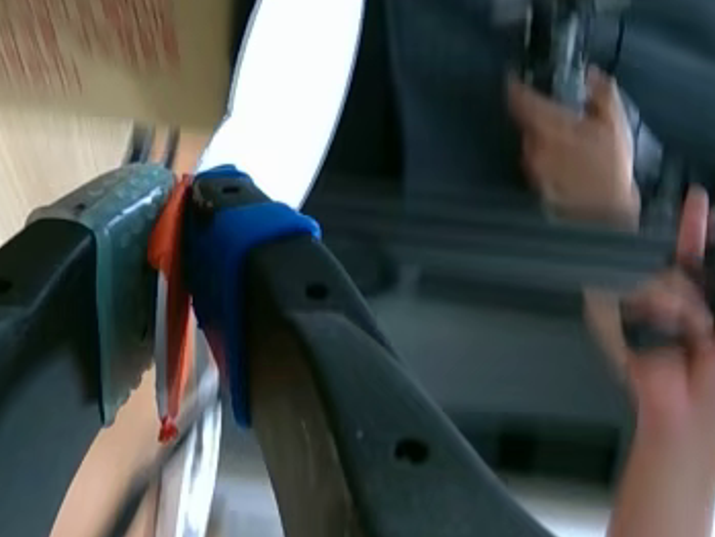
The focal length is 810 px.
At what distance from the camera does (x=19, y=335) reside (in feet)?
0.23

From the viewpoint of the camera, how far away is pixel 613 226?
77.7 centimetres

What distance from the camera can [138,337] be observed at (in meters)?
0.10

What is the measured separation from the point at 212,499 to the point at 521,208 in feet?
1.33

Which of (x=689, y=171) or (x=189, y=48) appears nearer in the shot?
(x=189, y=48)

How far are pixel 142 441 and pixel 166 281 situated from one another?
46.3 cm

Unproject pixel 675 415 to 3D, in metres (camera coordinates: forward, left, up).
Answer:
(0.575, -0.210, -0.096)

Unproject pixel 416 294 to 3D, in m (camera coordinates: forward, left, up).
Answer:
(0.846, -0.059, -0.025)

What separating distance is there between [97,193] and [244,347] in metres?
0.03

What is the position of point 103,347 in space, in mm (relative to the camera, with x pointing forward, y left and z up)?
(92, 30, -9)

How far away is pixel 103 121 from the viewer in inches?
6.41

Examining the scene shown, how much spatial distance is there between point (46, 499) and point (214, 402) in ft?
2.02

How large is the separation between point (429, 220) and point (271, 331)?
2.333 feet

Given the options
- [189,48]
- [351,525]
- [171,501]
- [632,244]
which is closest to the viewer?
[351,525]

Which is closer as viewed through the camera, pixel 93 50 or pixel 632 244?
pixel 93 50

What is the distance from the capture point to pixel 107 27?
0.14m

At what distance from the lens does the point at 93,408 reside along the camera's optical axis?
0.311ft

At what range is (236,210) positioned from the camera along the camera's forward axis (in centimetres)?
9.2

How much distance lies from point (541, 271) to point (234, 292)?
2.385 feet

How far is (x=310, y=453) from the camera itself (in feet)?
0.24

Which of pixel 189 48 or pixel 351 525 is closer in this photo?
pixel 351 525

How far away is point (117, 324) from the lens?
0.309 ft

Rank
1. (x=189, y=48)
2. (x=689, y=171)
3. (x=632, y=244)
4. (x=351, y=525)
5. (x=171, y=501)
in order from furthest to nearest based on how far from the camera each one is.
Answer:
(x=689, y=171)
(x=632, y=244)
(x=171, y=501)
(x=189, y=48)
(x=351, y=525)
